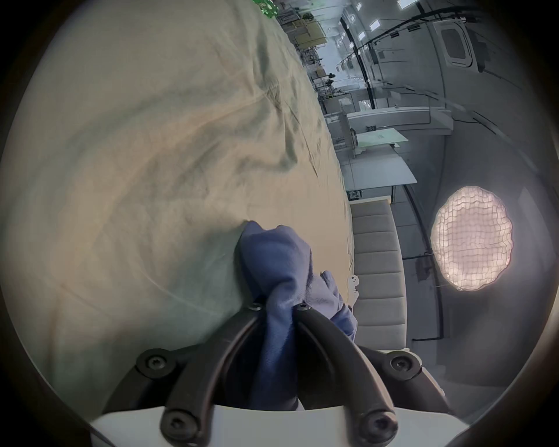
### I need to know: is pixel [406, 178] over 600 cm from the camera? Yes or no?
No.

